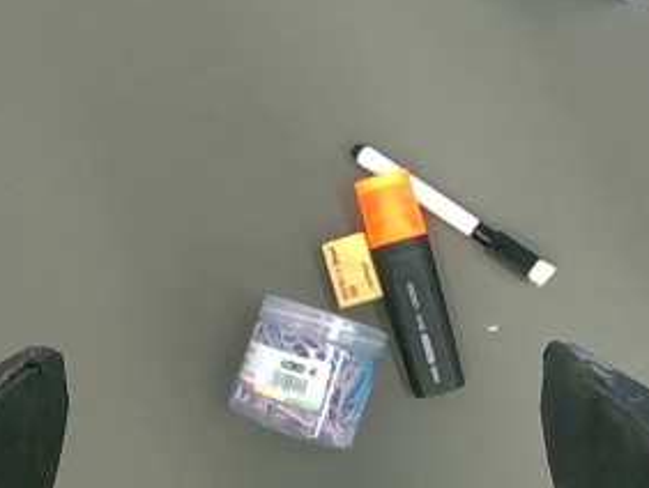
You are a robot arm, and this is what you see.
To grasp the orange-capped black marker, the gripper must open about 0.025 m.
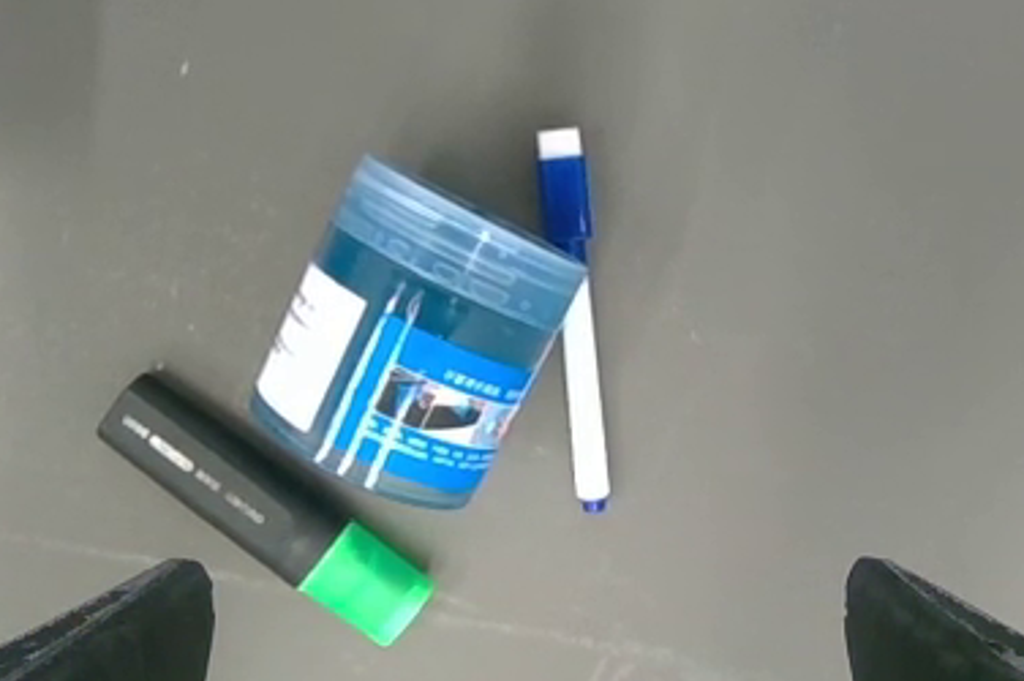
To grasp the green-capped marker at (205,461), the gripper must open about 0.025 m.
